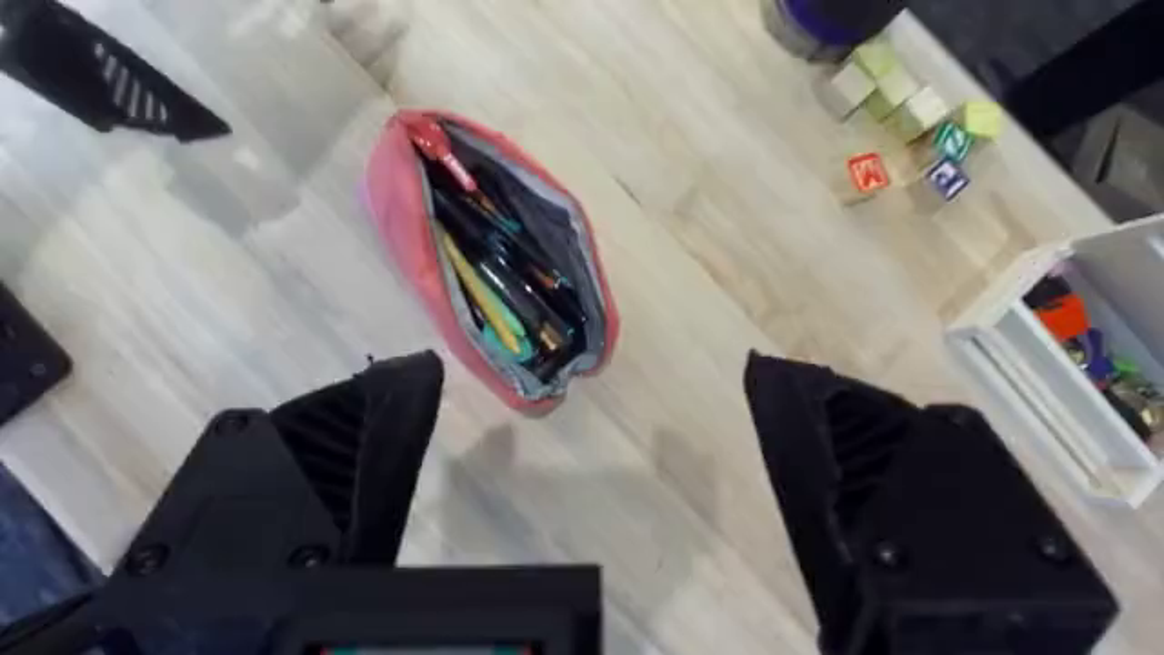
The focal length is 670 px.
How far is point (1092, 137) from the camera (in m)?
1.649
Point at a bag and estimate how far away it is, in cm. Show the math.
Position in the image: (486, 233)
Endpoints: (410, 112), (577, 374)
Span in the image = √((577 − 410)² + (374 − 112)²) = 311 px
Real span ≈ 20.3 cm
Depth = focal length × real span / span in the image = 670 × 20.3 / 311 = 43.7 cm
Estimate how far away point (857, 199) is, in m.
0.549
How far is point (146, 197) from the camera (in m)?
0.480
